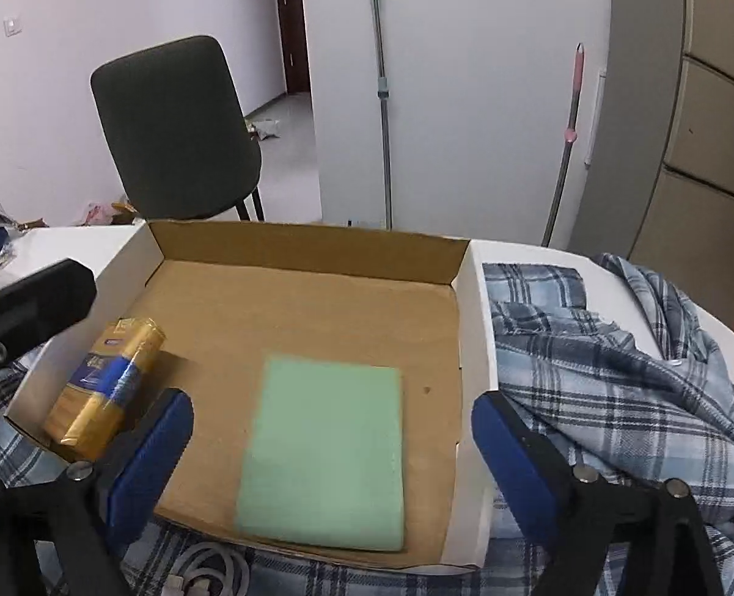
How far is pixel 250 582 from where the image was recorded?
0.125 m

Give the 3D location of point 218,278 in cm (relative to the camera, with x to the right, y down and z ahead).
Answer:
(-10.8, -1.4, 26.0)

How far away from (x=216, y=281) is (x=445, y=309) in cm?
16.1

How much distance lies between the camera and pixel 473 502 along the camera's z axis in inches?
5.05

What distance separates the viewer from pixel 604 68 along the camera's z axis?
0.827 meters

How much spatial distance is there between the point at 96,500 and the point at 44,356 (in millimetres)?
168

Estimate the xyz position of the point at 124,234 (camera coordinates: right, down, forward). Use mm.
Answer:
(-254, -67, 333)

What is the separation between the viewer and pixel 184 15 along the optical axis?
1.811m

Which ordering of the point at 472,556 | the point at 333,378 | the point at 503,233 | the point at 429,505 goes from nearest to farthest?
the point at 472,556 → the point at 429,505 → the point at 333,378 → the point at 503,233

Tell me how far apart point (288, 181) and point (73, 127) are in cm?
128.5

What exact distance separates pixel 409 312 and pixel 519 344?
0.074 metres

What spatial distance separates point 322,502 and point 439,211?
1.285 metres

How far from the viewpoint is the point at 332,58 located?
102.3 cm

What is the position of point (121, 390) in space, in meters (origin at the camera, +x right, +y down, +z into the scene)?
(-0.130, 0.051, 0.166)

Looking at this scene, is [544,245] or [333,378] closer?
[333,378]

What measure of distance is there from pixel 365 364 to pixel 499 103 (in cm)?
111.4

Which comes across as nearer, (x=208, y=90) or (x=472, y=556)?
(x=472, y=556)

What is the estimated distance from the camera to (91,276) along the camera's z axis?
87mm

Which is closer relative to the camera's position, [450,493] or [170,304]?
[450,493]

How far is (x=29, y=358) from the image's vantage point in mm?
180

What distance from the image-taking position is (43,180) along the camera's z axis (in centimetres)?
120.8

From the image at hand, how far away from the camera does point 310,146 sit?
251.1cm

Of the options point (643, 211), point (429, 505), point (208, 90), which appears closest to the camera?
point (429, 505)
